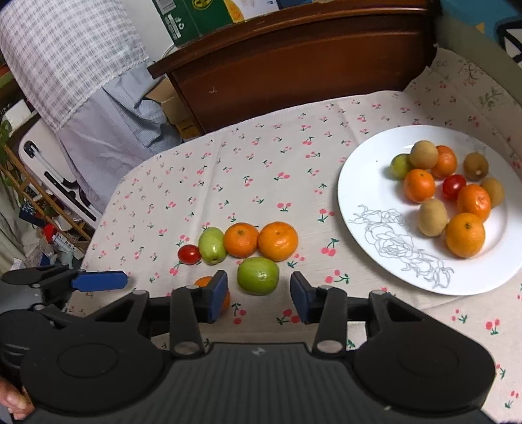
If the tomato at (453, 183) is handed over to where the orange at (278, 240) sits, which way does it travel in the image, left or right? Left.
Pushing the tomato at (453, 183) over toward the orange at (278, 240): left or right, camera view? Left.
